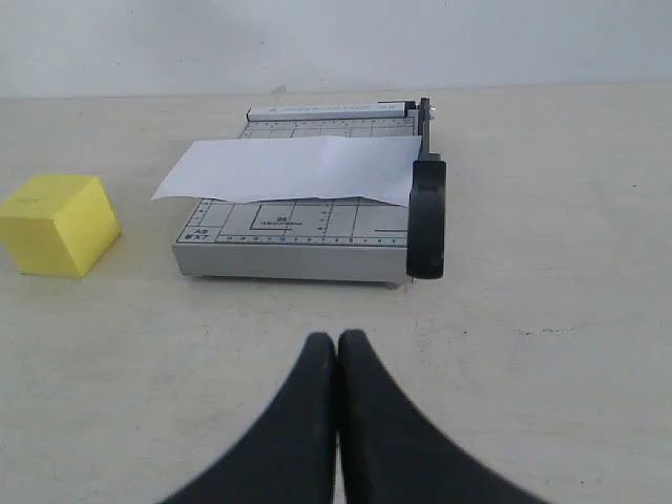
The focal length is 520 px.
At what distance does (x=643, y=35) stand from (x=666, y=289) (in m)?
0.348

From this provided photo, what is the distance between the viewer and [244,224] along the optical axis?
391 mm

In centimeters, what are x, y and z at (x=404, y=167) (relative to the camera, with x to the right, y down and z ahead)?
(5.9, -5.2, 43.2)

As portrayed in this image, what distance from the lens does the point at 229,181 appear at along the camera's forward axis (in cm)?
44.3

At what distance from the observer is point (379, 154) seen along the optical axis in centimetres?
45.4

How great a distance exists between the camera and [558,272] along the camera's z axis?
1.215ft

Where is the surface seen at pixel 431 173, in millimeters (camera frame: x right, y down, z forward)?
(52, -30, 279)

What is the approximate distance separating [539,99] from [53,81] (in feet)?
2.122

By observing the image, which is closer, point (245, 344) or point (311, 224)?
point (245, 344)

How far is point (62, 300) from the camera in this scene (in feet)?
1.310

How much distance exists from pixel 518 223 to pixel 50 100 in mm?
664

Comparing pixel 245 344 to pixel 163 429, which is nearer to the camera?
pixel 163 429

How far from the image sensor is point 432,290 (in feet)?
1.211

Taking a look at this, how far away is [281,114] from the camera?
1.727 ft

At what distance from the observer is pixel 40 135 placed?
65.0 centimetres

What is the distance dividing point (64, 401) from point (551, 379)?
29.5cm

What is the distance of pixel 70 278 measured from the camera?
0.419m

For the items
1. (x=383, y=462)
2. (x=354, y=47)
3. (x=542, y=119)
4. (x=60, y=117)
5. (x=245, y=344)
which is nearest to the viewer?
(x=383, y=462)

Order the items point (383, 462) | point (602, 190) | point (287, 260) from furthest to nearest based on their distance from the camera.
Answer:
point (602, 190), point (287, 260), point (383, 462)

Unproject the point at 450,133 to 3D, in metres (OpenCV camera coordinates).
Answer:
(0.123, -0.102, 0.548)

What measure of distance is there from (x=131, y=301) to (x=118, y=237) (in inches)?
3.56

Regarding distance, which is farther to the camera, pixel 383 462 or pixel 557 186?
pixel 557 186

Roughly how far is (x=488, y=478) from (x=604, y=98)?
23.88 inches
